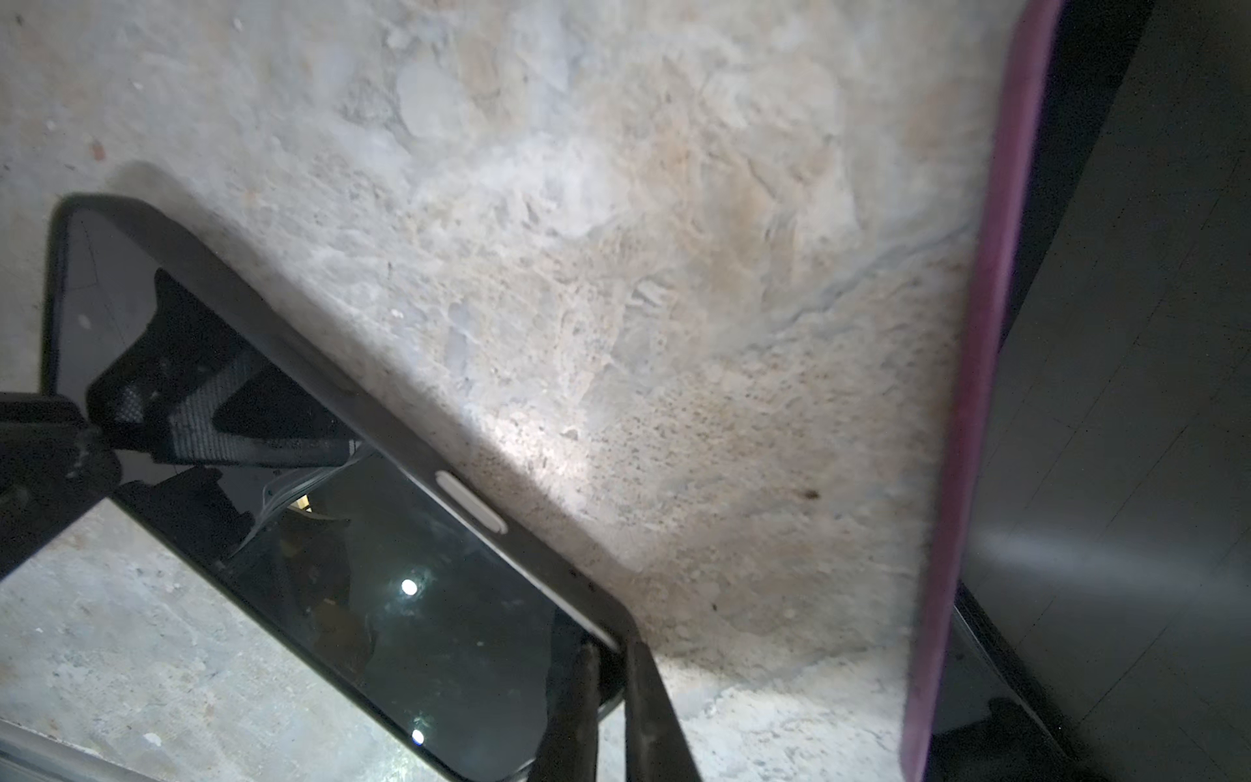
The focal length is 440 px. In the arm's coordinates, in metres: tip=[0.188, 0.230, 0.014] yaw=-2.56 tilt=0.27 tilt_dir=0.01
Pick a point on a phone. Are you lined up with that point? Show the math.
Phone: at (288, 487)
Spot straight below the gripper: (599, 670)
Offset right in the picture ≈ -0.070 m
Offset up in the picture ≈ 0.035 m
Picture right, in the arm's axes = (cos(yaw), sin(yaw)) = (cos(-2.56), sin(-2.56)) = (-0.836, -0.549)
Picture up, in the arm's axes = (-sin(yaw), cos(yaw)) = (0.549, -0.836)
Move = offset right × picture right + offset up × picture up = -0.070 × (-0.836, -0.549) + 0.035 × (0.549, -0.836) = (0.078, 0.009) m
New position = tip + move = (0.188, 0.230) + (0.078, 0.009) = (0.266, 0.239) m
Length of the move = √(0.078² + 0.009²) = 0.079 m
Lined up (within 0.02 m)? 0.079 ≥ 0.02, so no
